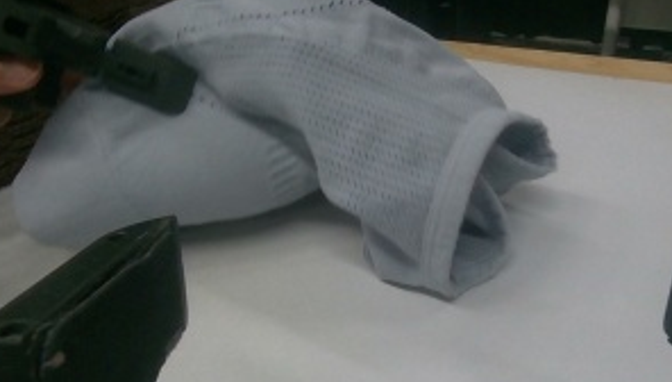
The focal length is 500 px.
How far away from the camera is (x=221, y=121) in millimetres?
252

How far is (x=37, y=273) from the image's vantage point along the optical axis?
11.69 inches

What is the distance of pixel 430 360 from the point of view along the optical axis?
0.675ft

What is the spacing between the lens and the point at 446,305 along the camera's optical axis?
8.98 inches

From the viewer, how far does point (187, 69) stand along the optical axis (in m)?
0.25

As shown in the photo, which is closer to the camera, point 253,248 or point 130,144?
point 130,144

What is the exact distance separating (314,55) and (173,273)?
0.16 meters

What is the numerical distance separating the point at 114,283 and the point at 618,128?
350 millimetres

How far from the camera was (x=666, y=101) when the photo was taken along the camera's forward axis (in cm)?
35.2

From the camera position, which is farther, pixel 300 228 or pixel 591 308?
pixel 300 228

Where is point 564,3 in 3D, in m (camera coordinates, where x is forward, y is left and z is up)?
(1.976, -0.936, 0.768)

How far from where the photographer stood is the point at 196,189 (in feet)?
0.84

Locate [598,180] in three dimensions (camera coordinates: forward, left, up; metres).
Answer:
(0.287, -0.159, 0.006)

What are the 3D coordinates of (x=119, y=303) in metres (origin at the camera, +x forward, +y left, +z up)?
(0.073, 0.031, -0.016)

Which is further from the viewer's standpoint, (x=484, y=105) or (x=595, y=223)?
(x=595, y=223)

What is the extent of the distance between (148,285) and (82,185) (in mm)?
197

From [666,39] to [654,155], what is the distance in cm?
170.2

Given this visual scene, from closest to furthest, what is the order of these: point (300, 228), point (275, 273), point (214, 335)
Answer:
point (214, 335), point (275, 273), point (300, 228)

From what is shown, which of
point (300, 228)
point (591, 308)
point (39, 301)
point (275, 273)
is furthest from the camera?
point (300, 228)

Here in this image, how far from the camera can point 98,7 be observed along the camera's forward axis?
16.33 inches

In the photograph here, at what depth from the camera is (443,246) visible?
0.709 feet

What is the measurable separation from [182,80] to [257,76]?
0.04 m

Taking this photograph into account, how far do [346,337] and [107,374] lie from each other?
0.16 metres
